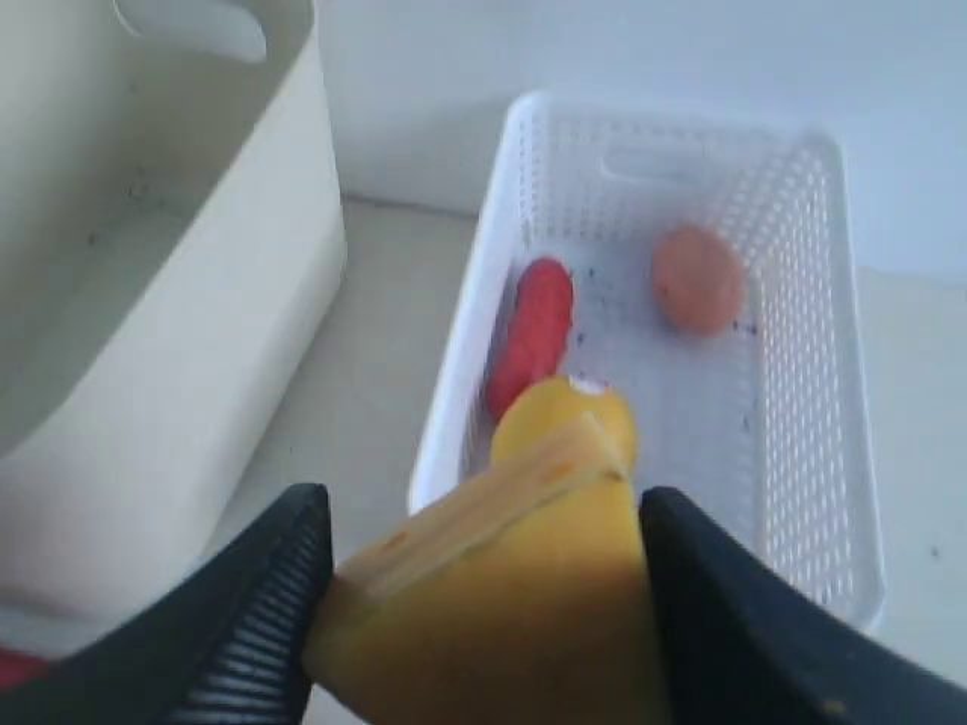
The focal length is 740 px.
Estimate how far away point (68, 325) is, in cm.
38.1
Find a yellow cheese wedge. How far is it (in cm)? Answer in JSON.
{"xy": [506, 612], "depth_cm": 8.6}
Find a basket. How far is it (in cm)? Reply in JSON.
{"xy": [665, 364], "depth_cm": 36.4}
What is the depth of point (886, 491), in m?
0.33
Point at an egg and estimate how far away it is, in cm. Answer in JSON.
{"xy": [695, 278], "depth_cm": 35.3}
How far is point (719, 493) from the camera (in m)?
0.33
